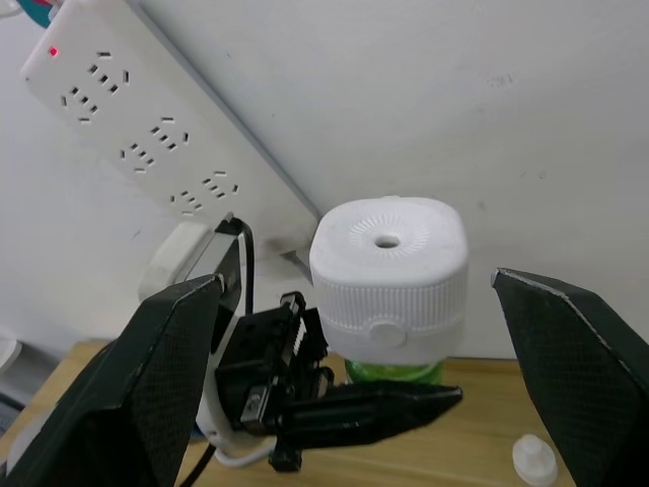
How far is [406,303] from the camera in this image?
0.122 m

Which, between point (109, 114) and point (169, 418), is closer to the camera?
point (169, 418)

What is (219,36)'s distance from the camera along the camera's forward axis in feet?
0.765

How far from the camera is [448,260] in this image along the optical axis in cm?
12.1

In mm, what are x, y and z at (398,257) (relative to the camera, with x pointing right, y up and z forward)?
(24, -4, 127)

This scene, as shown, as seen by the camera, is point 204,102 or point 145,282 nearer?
point 145,282

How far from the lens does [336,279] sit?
125 millimetres

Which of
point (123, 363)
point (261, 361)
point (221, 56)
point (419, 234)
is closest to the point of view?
point (123, 363)

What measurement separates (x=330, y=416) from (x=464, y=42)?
191 millimetres

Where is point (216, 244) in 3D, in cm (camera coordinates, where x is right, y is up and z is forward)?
(-4.6, 0.0, 17.1)

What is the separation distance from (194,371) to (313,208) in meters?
0.227

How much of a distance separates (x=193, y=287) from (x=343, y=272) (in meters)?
0.050

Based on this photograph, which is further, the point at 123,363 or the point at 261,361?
the point at 261,361

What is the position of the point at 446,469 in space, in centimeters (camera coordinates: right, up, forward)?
(10.1, -18.6, 32.5)

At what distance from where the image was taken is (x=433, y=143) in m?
0.247

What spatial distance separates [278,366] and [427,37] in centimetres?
18.0

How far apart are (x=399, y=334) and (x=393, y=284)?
0.068ft

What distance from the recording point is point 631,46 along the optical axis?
7.18 inches

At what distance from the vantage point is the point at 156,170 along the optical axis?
289 mm

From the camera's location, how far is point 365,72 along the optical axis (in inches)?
8.94

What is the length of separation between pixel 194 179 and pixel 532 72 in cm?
22.4

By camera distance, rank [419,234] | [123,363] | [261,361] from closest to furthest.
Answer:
[123,363] < [419,234] < [261,361]

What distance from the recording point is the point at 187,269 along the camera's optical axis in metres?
0.155
